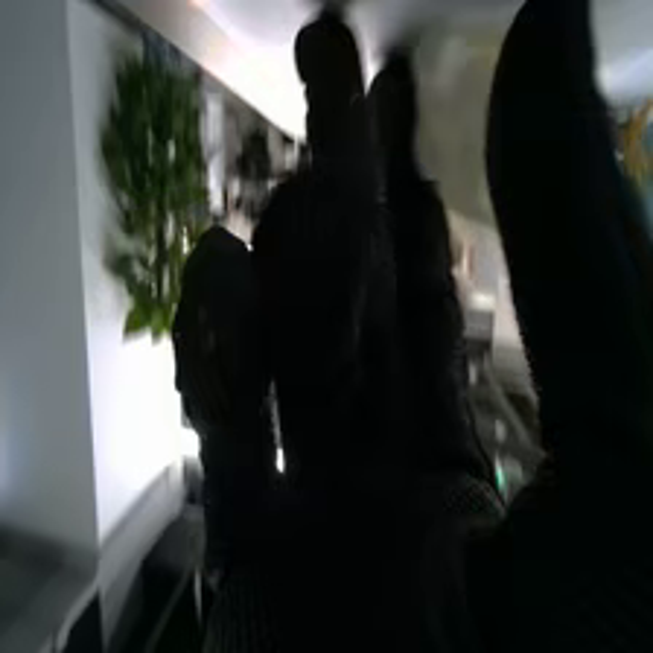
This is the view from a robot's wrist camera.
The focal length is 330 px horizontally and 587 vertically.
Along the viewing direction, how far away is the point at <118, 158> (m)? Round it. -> 2.1
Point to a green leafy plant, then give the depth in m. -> <153, 182>, 2.2 metres
